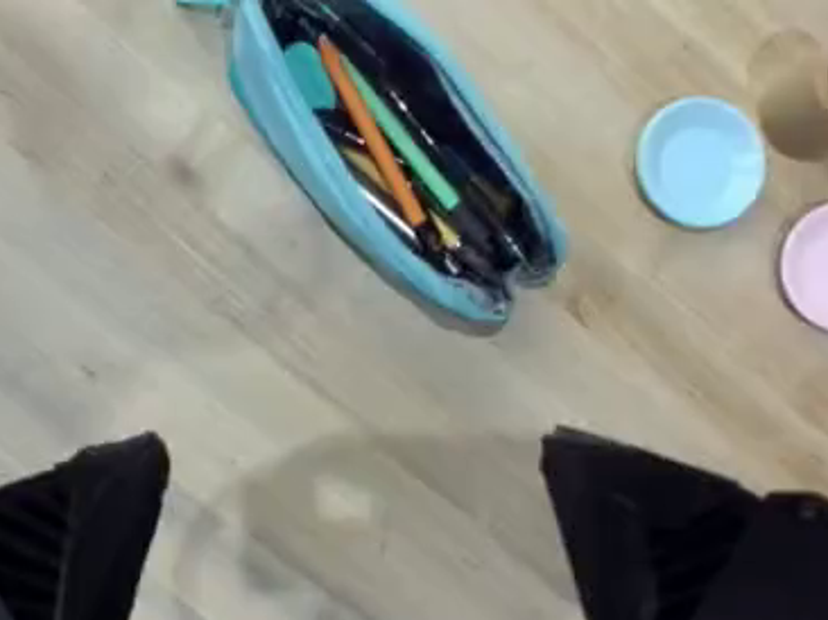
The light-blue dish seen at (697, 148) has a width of 8 cm.
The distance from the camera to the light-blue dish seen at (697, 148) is 51 cm.
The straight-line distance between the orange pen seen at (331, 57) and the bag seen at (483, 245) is 13 cm.
